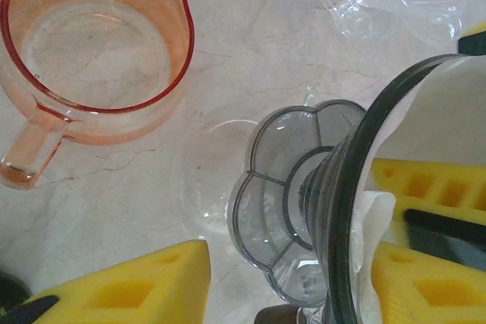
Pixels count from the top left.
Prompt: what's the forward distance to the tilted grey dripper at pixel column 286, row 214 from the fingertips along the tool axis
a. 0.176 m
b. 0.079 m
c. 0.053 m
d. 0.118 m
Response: c. 0.053 m

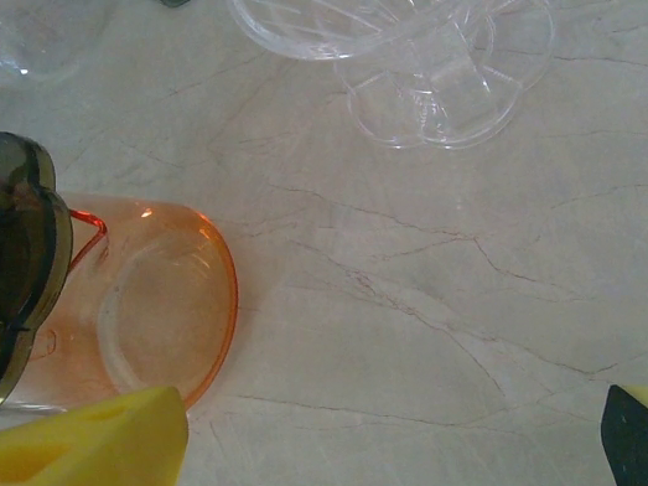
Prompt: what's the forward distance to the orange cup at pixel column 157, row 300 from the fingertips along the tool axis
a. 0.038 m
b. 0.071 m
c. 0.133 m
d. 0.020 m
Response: c. 0.133 m

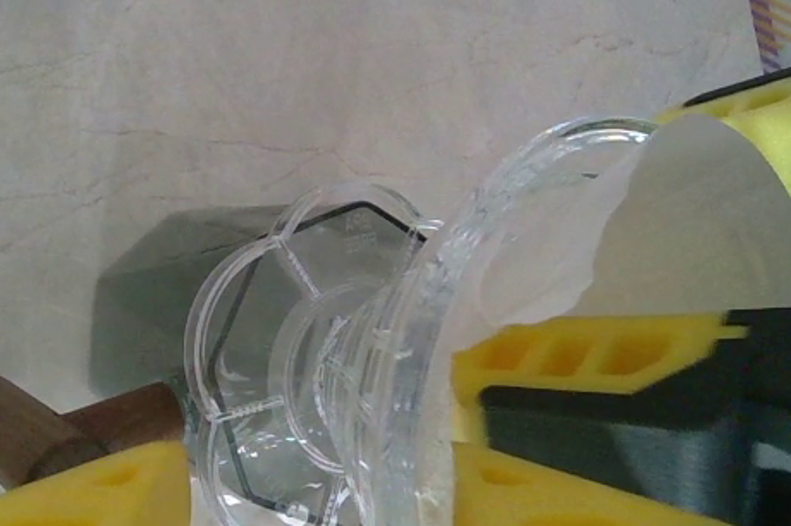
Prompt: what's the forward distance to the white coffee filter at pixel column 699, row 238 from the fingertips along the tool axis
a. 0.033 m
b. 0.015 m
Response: a. 0.033 m

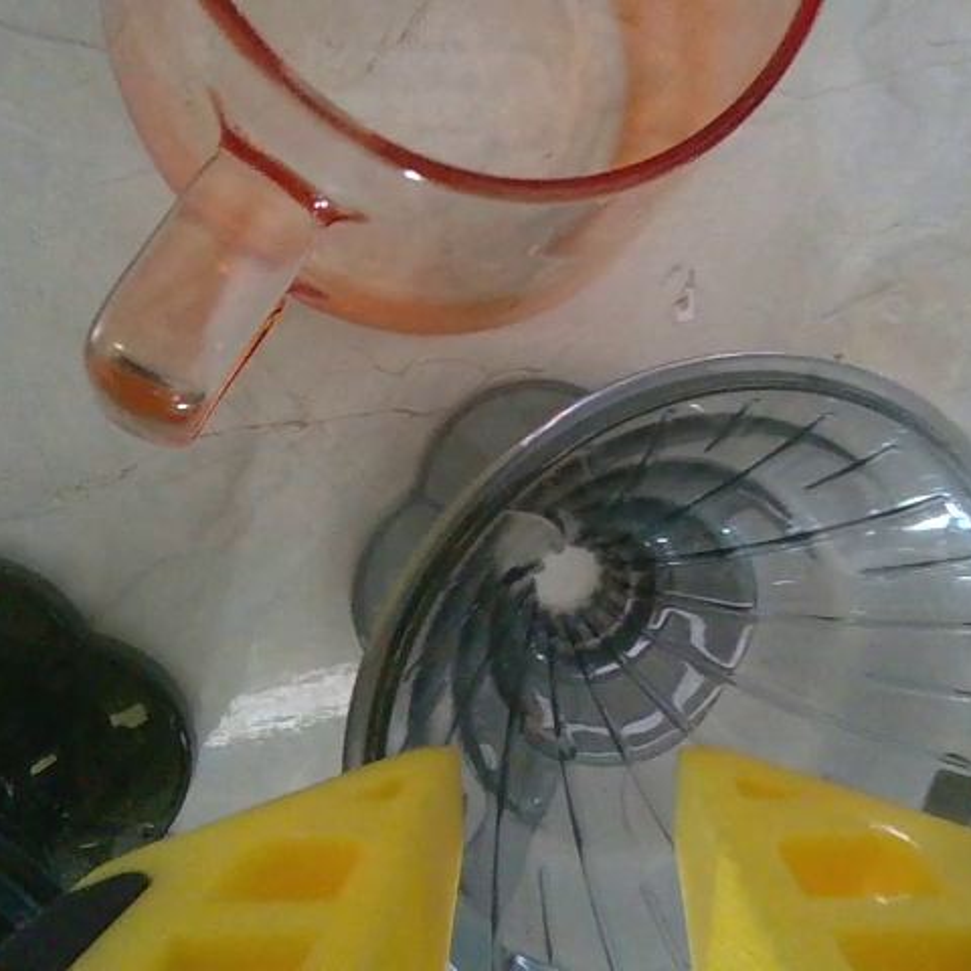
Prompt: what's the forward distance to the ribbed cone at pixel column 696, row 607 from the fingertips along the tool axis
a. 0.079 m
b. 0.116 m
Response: a. 0.079 m

